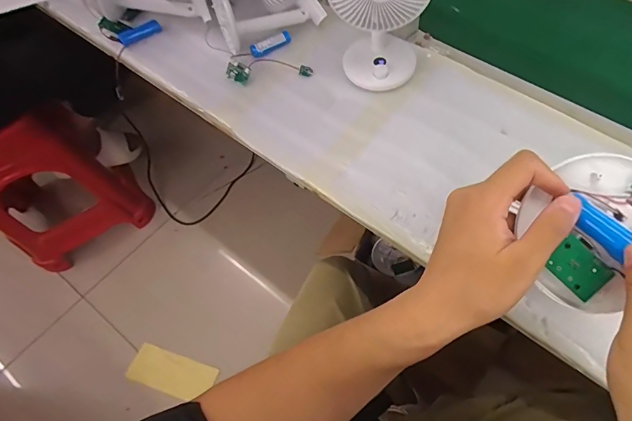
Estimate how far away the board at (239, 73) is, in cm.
61.0
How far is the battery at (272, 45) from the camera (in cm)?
63.8
